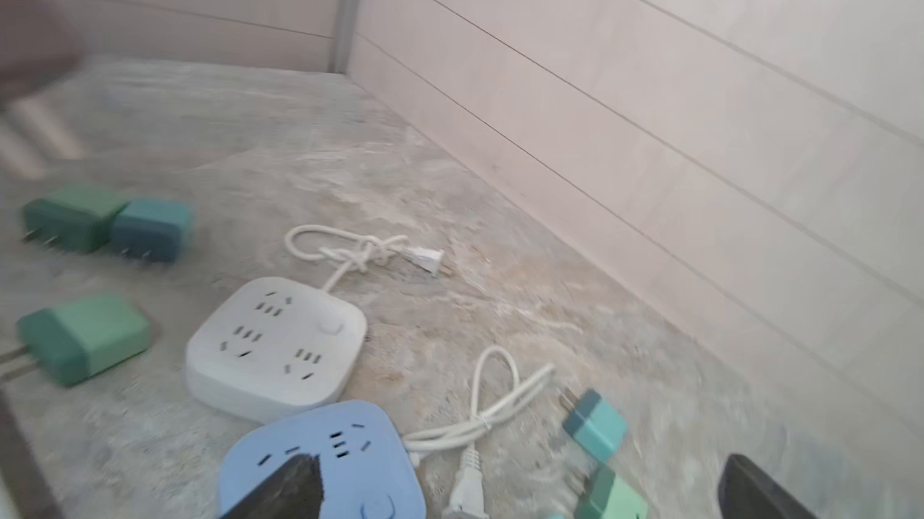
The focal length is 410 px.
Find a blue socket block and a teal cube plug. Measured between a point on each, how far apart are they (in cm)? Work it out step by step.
Blue socket block: at (151, 225), depth ≈ 32.8 cm
Teal cube plug: at (78, 336), depth ≈ 24.7 cm
Gap in the image plane ≈ 7.2 cm
Depth gap = 32.8 - 24.7 = 8.1 cm
Straight-line distance = √(gap in the image plane² + depth gap²) = √(7.2² + 8.1²) = 10.8 cm
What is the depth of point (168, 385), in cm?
26.9
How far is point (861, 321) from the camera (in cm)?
51.7
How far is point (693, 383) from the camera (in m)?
0.51
